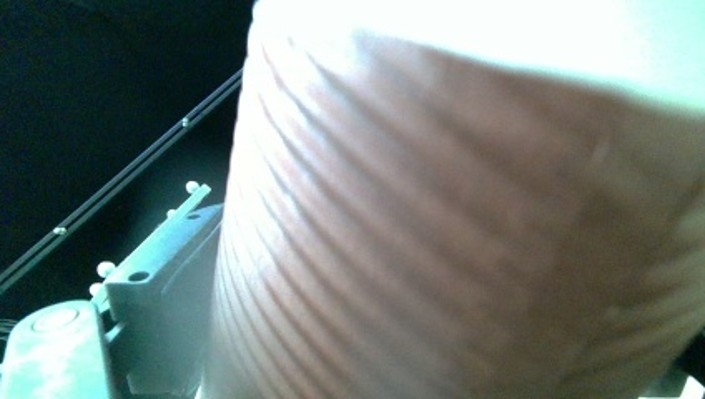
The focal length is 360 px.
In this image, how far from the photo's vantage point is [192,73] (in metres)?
1.12

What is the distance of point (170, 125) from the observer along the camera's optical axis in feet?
3.54

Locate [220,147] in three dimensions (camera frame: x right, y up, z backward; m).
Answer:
(-0.414, 0.163, -1.136)

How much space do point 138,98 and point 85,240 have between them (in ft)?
1.39

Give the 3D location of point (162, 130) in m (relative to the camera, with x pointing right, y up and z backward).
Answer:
(-0.563, 0.204, -1.068)

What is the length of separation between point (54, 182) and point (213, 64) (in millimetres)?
557

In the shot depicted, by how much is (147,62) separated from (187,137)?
0.25 m

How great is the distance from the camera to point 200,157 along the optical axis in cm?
110.6

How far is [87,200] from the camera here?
944 millimetres

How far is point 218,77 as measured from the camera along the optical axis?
115.9 cm

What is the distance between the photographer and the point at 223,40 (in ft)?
3.85

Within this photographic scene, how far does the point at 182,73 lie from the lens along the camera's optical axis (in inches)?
43.81

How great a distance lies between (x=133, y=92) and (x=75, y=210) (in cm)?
36.9

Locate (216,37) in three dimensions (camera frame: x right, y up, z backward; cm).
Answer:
(-43.7, 52.4, -116.5)

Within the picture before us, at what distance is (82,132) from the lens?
96.5 cm

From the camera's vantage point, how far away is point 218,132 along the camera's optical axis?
44.84 inches
